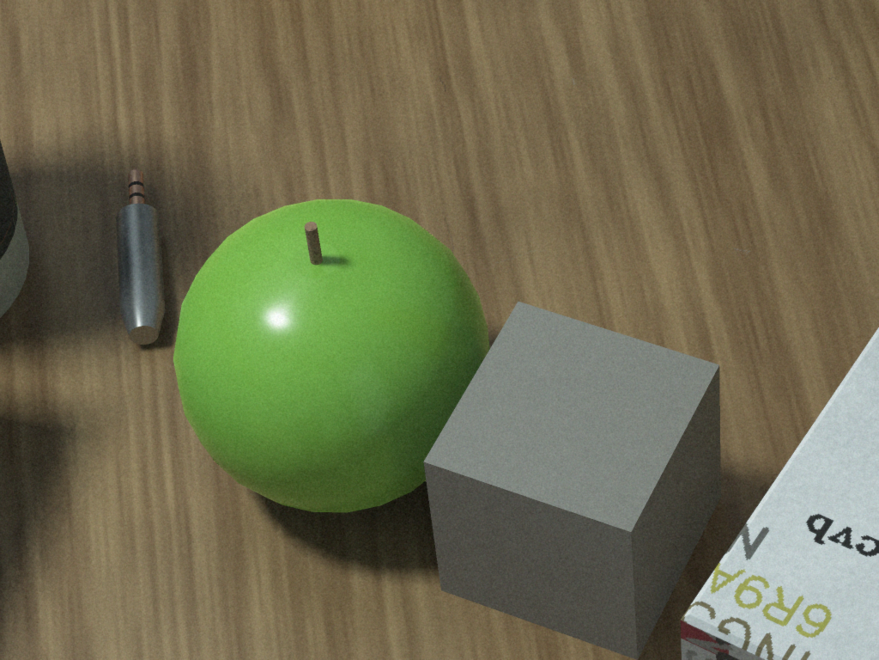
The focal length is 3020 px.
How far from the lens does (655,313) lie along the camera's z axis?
2.170ft

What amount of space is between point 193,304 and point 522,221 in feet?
0.333

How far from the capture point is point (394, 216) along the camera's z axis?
0.614 m

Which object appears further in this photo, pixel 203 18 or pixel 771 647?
pixel 203 18

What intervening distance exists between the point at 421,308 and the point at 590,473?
1.92 inches

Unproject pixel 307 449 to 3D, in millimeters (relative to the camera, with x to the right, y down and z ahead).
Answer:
(-26, 24, 596)

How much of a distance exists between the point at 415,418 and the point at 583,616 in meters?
0.052

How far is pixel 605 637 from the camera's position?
60.3cm

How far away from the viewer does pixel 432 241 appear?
0.614 metres

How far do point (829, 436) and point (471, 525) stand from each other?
217 mm

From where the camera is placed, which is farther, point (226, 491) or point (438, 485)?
point (226, 491)

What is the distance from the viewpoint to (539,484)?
580 mm

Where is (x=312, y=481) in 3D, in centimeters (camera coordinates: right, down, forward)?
(-2.5, 3.0, 60.2)

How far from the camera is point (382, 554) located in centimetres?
62.6

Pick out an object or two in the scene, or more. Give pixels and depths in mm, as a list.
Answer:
- plug (140,265): 669 mm

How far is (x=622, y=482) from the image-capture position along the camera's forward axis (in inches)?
22.77

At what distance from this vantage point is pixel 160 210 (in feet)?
2.271

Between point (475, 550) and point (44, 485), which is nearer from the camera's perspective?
point (475, 550)
